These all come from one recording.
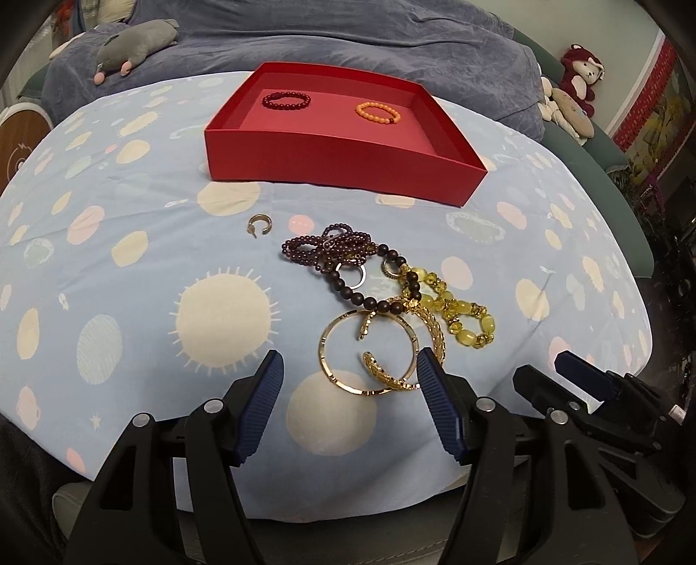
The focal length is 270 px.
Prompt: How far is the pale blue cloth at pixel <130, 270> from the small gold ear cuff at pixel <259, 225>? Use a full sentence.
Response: The real-world distance between the pale blue cloth at pixel <130, 270> and the small gold ear cuff at pixel <259, 225> is approximately 0.105 m.

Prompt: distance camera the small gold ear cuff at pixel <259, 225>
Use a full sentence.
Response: The small gold ear cuff at pixel <259, 225> is at a depth of 0.185 m.

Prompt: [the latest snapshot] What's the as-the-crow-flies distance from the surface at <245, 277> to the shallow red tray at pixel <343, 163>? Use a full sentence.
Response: From the surface at <245, 277> to the shallow red tray at pixel <343, 163> it is 0.116 m.

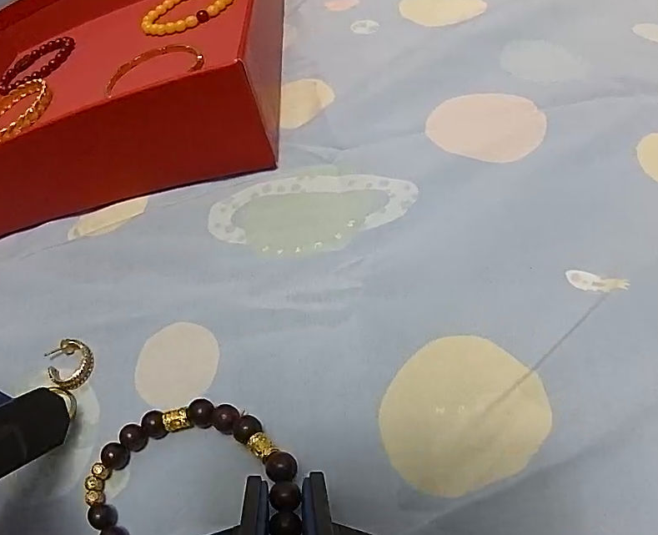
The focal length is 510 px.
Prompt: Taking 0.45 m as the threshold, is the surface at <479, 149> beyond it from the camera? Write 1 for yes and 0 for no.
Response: 0

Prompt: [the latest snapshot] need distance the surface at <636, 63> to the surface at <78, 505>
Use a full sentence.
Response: The direct distance between the surface at <636, 63> and the surface at <78, 505> works out to 0.297 m.

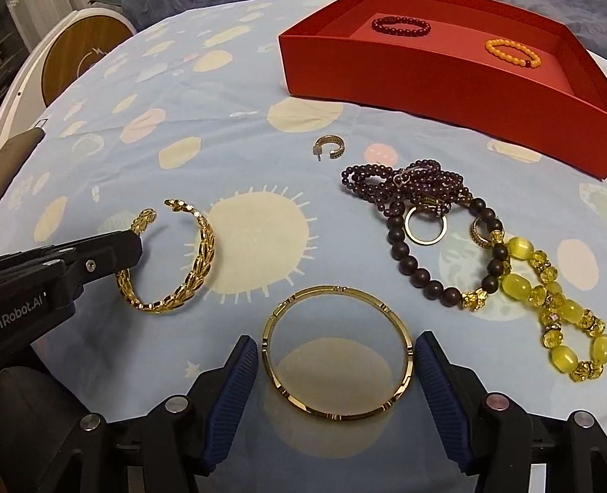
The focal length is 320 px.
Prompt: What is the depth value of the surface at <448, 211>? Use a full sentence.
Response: Relative to the camera, the surface at <448, 211> sits at a depth of 0.147 m.

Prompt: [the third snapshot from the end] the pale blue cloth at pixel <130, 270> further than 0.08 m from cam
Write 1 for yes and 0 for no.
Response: 1

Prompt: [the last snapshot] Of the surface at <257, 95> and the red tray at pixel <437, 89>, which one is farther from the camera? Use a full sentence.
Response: As for the red tray at pixel <437, 89> and the surface at <257, 95>, the farther away is the surface at <257, 95>.

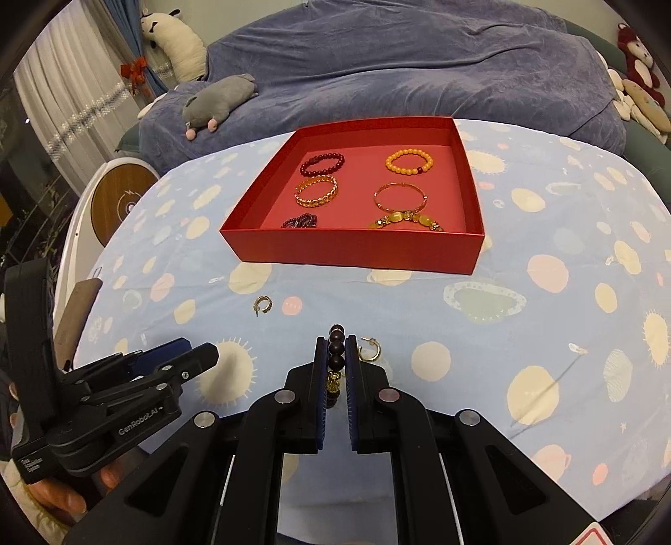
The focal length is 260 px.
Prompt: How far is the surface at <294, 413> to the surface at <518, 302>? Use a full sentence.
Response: The surface at <518, 302> lies at a distance from the surface at <294, 413> of about 0.198 m.

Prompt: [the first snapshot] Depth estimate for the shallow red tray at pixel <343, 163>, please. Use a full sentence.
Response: The range from the camera to the shallow red tray at pixel <343, 163> is 0.197 m.

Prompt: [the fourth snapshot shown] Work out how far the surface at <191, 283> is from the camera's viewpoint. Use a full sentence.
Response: The estimated depth of the surface at <191, 283> from the camera is 0.285 m.

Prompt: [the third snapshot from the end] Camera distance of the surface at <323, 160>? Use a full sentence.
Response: The camera depth at the surface at <323, 160> is 0.194 m.

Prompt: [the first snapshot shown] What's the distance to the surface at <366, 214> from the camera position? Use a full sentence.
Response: Along the camera's viewing axis, the surface at <366, 214> is 0.211 m out.

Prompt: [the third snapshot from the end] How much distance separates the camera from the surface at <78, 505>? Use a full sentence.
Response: The surface at <78, 505> appears at a camera distance of 0.132 m.

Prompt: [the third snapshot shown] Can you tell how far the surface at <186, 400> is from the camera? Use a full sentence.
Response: The camera sees the surface at <186, 400> at a depth of 0.076 m.

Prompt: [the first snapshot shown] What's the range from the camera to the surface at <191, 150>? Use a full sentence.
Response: The surface at <191, 150> has a depth from the camera of 0.216 m.

